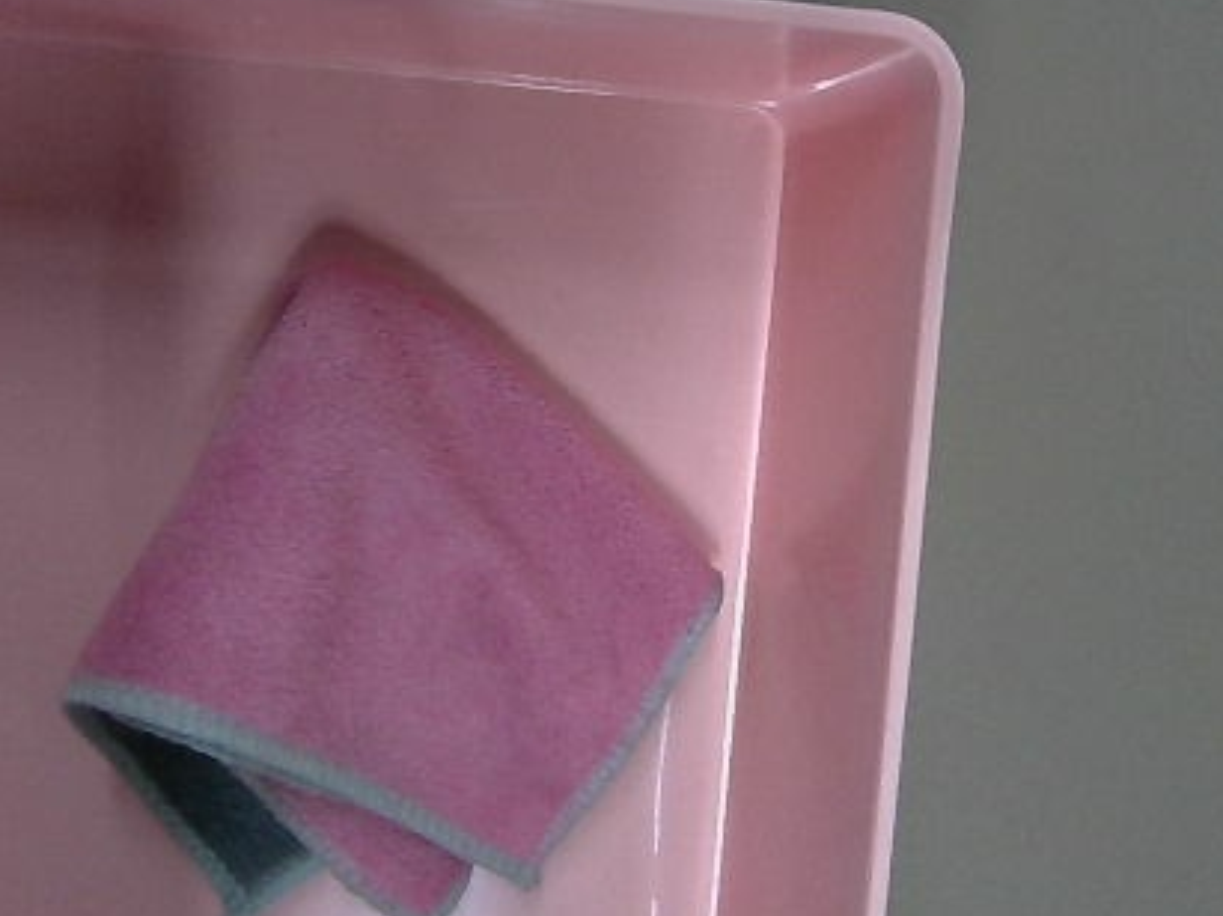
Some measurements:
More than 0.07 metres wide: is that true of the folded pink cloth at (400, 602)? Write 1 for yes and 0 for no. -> 1
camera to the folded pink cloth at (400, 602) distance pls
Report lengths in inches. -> 12.5 inches.
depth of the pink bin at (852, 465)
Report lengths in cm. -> 28.3 centimetres.
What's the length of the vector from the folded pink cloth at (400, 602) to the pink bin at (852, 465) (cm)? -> 11.2 centimetres.
